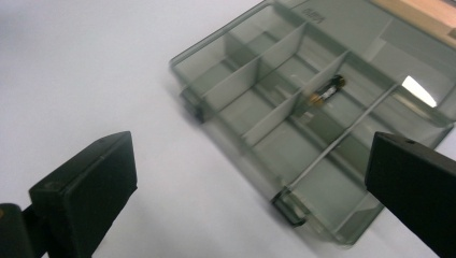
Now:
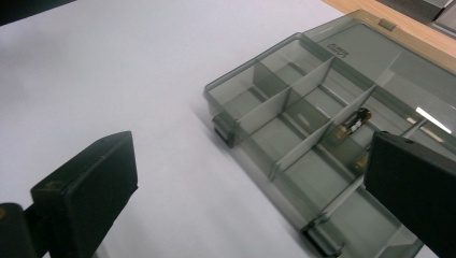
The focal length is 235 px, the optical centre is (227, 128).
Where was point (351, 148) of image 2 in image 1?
[323, 116]
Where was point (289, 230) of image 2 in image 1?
[260, 201]
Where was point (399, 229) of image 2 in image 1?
[367, 195]
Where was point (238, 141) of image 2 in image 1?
[209, 116]
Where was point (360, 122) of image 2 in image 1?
[333, 88]
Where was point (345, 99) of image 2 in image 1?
[319, 67]
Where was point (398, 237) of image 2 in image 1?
[365, 202]
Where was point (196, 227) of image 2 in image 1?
[168, 203]
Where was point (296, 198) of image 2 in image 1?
[263, 170]
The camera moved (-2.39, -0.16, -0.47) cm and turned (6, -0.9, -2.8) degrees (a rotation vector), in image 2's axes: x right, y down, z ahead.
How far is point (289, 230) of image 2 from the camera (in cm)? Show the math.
Same point in image 1: (260, 201)
Lens distortion: small
With the camera's turn undone = (260, 201) rotated by (-6, 0.9, 2.8) degrees = (261, 231)
Parallax in x = 261 - 289 = -28 px
Pixels from centre = 261 - 227 = 34 px
Depth = (focal length * move right - pixels from centre * move ahead) / parallax = (235 * (-2.39) - 34 * (-0.47)) / (-28) = (-561.65 - (-15.98)) / (-28) = -545.67 / (-28) = 19.5 cm
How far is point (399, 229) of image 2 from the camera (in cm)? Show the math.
Same point in image 1: (367, 195)
Lens distortion: small
With the camera's turn undone = (367, 195) rotated by (-6, 0.9, 2.8) degrees = (373, 231)
Parallax in x = 373 - 399 = -26 px
Pixels from centre = 373 - 227 = 146 px
Depth = (focal length * move right - pixels from centre * move ahead) / parallax = (235 * (-2.39) - 146 * (-0.47)) / (-26) = (-561.65 - (-68.62)) / (-26) = -493.03 / (-26) = 19.0 cm
